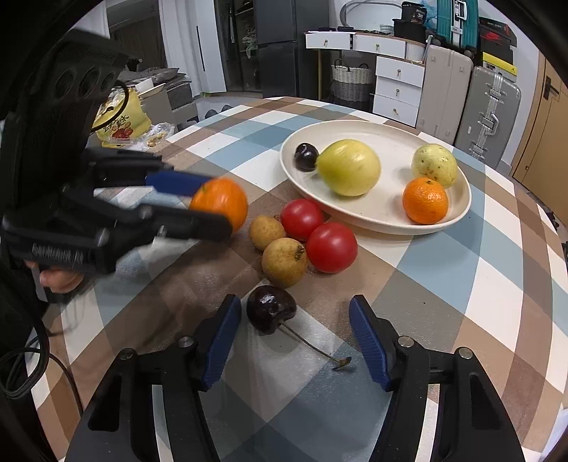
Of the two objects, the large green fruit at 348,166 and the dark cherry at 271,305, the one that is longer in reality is the large green fruit.
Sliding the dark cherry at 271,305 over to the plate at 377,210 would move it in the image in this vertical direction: up.
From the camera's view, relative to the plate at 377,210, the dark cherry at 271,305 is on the left.
